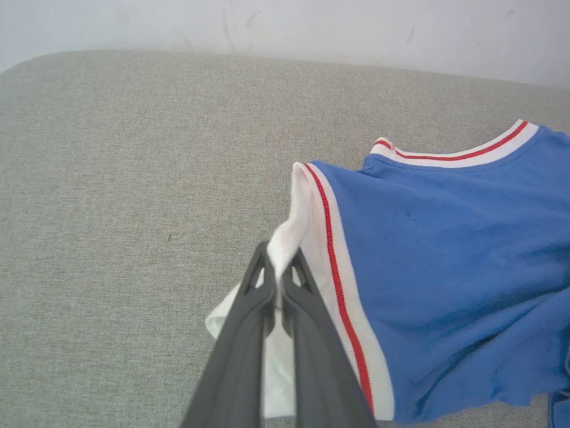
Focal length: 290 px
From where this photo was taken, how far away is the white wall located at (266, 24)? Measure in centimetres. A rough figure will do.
41 centimetres from the camera.
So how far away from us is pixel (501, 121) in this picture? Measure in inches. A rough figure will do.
That's 12 inches.
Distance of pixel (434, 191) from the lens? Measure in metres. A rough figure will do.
Pixel (434, 191) sits about 0.22 metres away.
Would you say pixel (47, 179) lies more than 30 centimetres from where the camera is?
No.
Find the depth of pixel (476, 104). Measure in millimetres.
Approximately 315 millimetres.
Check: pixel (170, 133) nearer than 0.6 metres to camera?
Yes.
